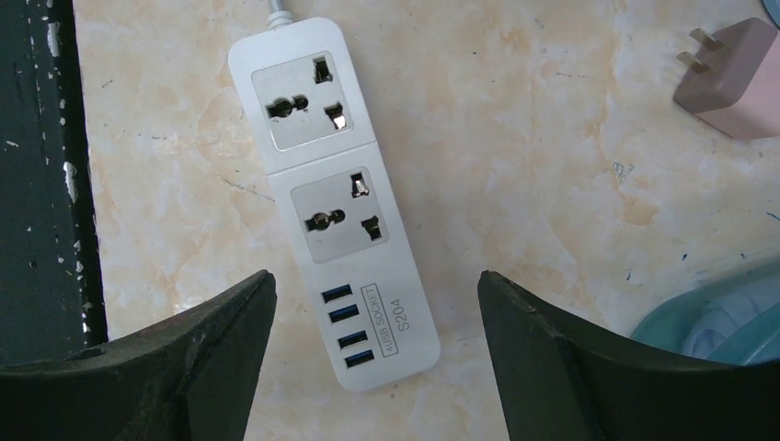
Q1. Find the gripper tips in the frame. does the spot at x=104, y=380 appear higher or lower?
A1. lower

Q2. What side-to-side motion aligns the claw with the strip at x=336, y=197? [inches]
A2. left by 0.7 in

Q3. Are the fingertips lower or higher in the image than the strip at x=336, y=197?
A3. lower

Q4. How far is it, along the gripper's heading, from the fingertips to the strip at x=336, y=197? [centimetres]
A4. around 3.6 cm

